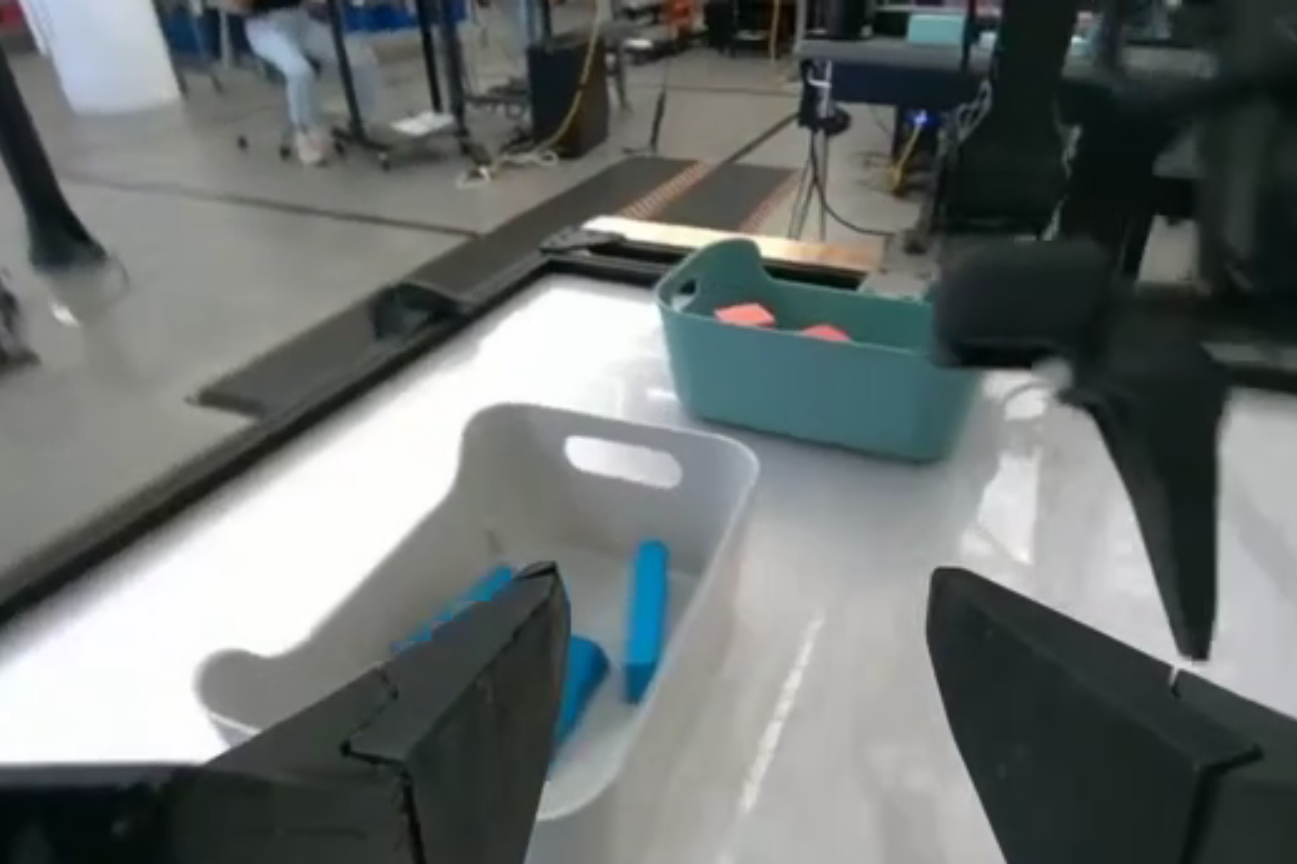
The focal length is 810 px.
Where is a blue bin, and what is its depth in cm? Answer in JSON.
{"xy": [862, 396], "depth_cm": 47.2}
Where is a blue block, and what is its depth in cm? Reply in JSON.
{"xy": [647, 604], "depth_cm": 35.9}
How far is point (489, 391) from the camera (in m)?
0.58
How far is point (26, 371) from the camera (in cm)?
237.0
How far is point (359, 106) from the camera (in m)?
4.58
